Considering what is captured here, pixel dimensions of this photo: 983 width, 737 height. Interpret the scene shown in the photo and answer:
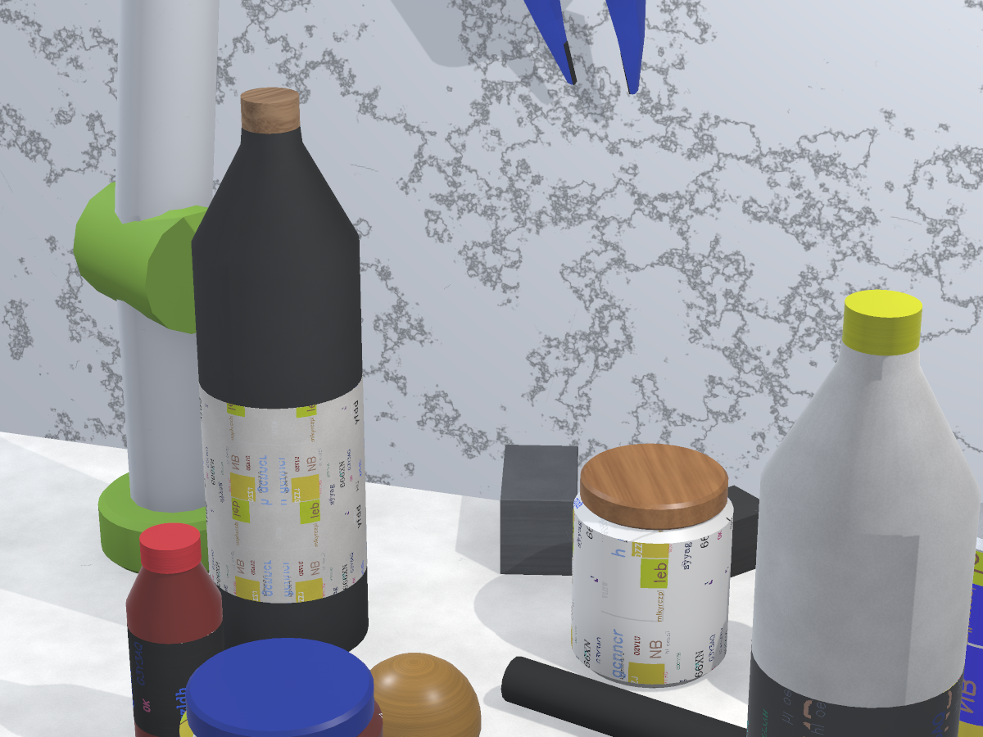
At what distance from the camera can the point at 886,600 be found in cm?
86.2

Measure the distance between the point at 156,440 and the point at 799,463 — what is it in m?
0.525

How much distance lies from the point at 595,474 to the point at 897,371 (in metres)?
0.344

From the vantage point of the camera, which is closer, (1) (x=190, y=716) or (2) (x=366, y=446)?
(1) (x=190, y=716)

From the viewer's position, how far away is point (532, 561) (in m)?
1.304

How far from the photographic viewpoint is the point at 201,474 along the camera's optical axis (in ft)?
4.280

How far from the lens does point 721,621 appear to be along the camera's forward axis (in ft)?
3.909

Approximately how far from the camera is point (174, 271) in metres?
1.233

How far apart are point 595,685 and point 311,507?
17.8cm

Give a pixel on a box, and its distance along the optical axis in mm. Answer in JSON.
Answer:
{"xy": [537, 509], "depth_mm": 1291}

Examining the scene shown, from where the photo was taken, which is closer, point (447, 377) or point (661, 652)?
point (661, 652)

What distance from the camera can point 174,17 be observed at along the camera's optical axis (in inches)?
47.24

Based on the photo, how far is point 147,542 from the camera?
1.093 metres

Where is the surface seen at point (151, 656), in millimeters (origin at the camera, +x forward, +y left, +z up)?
(1101, 169, -143)

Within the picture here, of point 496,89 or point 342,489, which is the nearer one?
point 342,489

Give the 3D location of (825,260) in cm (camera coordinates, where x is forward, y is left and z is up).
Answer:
(149.9, -22.6, 7.3)

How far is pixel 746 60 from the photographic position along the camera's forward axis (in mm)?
1462

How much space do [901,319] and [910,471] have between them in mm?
59
